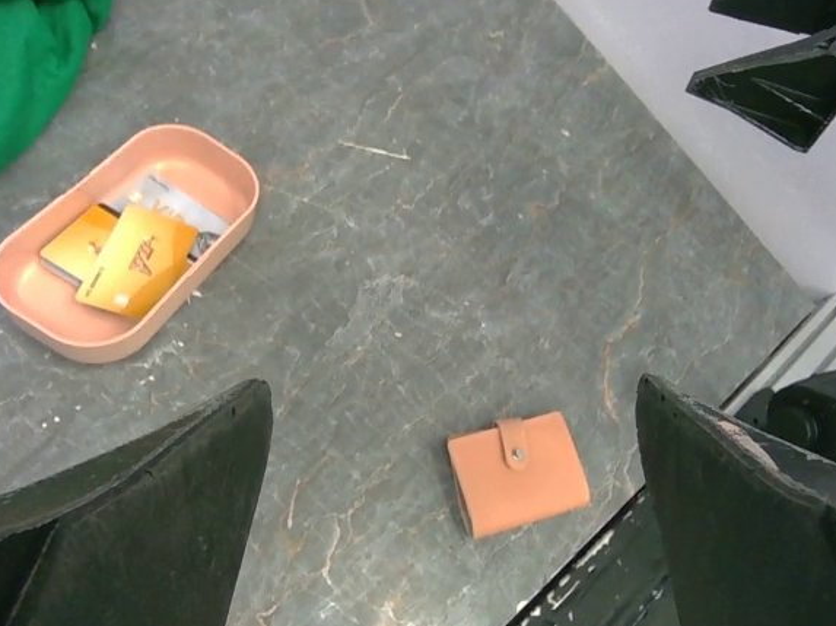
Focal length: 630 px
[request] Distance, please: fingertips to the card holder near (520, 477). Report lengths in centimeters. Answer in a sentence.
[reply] The distance separating the card holder near (520, 477) from the fingertips is 35.3 centimeters.
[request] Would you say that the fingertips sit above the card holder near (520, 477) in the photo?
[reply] Yes.
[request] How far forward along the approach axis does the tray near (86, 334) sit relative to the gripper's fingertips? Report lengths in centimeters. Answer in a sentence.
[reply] Measured along the approach axis, the fingertips are short of the tray near (86, 334) by 18.0 centimeters.
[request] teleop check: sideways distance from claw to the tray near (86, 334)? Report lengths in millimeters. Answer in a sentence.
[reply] In the left-right direction, the tray near (86, 334) is displaced from the claw by 251 millimeters to the left.
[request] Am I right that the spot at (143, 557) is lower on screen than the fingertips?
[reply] Yes.
